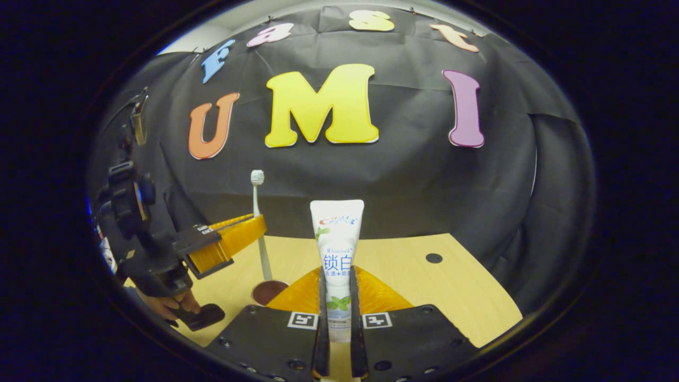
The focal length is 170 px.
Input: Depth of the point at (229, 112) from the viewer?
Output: The camera is separated from the point at (229, 112) by 48.2 centimeters.
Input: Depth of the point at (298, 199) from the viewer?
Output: The camera is separated from the point at (298, 199) by 53.4 centimeters.
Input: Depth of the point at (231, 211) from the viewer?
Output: The camera is separated from the point at (231, 211) by 58.4 centimeters.
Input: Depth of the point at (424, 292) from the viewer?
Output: The camera is separated from the point at (424, 292) by 30.1 centimeters.
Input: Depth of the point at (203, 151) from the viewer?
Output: The camera is separated from the point at (203, 151) by 52.2 centimeters.
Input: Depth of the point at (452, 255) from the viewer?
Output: The camera is separated from the point at (452, 255) by 42.5 centimeters.
